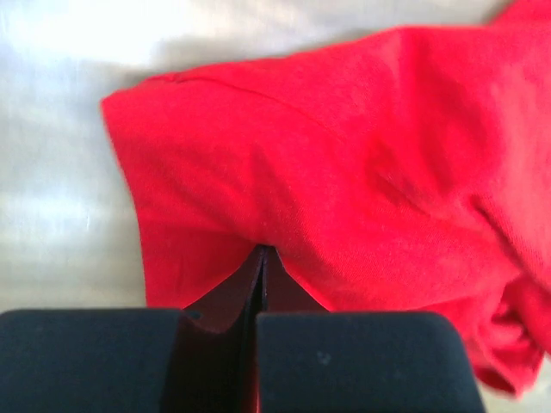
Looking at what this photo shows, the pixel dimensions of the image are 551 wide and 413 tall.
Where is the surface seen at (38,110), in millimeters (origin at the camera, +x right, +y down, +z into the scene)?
(-81, -34, 112)

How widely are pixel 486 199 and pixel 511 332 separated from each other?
10.0 centimetres

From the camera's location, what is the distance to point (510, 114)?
13.2 centimetres

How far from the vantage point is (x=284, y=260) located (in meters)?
0.139

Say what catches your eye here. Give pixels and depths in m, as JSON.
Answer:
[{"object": "red cloth", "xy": [344, 172], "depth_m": 0.139}]

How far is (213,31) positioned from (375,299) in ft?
0.411

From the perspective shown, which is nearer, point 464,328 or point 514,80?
point 514,80

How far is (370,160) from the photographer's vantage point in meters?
0.142

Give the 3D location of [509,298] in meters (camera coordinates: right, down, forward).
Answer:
(0.125, 0.047, 0.179)

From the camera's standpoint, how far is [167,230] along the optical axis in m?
0.135

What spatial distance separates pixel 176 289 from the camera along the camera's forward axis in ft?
0.462

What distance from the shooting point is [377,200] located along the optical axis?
14.4cm

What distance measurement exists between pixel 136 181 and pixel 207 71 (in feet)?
0.158

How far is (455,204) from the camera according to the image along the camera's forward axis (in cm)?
13.8

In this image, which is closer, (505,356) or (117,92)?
(117,92)

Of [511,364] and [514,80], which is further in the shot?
[511,364]

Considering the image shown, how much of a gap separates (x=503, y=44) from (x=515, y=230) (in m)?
0.076

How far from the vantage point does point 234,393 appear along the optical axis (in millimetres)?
65
